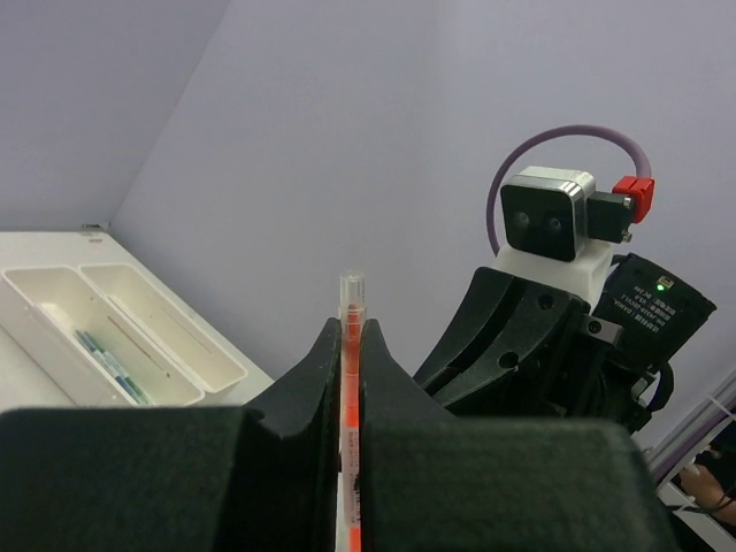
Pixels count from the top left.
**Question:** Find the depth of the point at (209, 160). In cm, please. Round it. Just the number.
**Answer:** 85

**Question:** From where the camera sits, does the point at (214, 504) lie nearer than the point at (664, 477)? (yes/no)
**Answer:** Yes

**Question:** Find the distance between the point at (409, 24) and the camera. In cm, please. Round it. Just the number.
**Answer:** 73

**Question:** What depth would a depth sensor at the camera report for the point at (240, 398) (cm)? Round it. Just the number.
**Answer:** 70

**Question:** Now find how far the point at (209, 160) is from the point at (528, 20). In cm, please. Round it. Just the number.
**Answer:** 60

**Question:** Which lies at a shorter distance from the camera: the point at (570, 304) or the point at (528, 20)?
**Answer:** point at (570, 304)

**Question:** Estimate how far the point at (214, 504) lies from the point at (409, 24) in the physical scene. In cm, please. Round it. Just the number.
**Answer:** 83

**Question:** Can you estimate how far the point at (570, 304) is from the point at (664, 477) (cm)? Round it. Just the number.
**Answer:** 64

